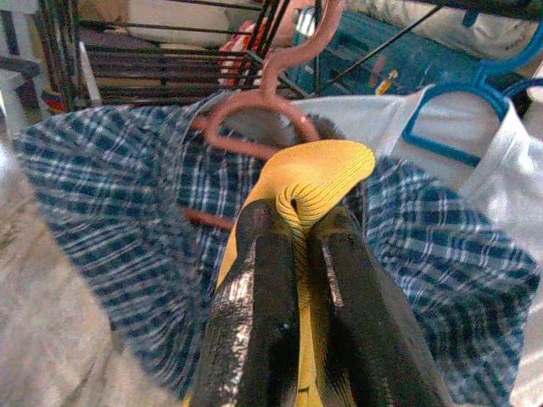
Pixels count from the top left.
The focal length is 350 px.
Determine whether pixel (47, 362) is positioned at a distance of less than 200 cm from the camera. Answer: yes
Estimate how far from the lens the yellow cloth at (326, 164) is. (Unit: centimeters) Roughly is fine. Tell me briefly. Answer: Estimated at 9 cm.
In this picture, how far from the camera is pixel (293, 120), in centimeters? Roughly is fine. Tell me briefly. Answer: 17 cm.
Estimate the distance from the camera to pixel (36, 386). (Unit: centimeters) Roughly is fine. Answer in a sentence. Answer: It's 71 cm away.
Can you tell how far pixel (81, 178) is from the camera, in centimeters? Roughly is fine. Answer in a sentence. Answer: I'd estimate 20 cm.
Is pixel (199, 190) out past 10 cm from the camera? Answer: yes
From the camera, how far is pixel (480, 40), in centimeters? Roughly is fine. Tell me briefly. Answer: Roughly 72 cm.
